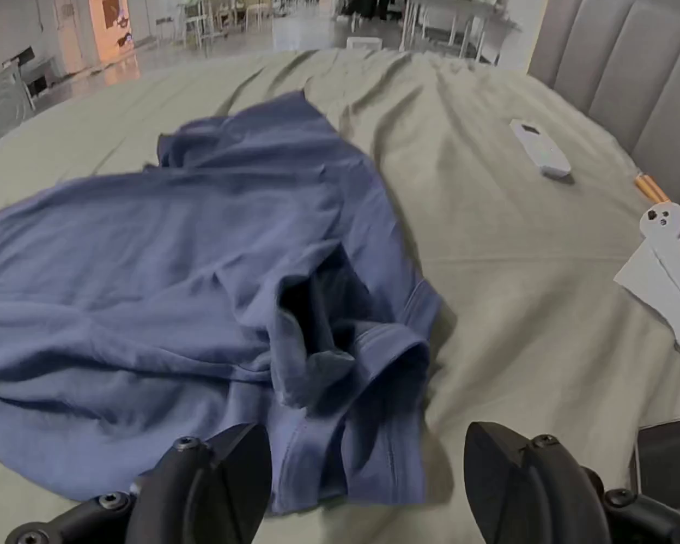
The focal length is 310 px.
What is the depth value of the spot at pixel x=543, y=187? around 284 mm
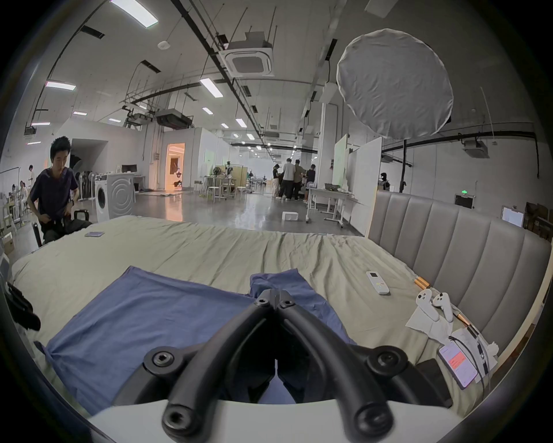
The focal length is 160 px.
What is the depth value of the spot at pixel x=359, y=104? around 900 mm
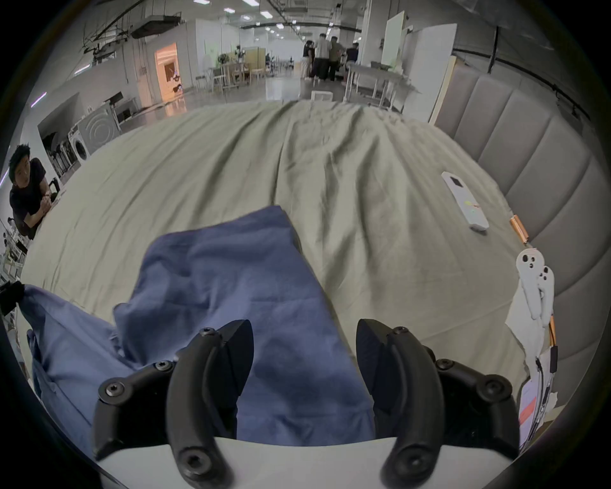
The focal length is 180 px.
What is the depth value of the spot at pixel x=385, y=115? around 498 mm
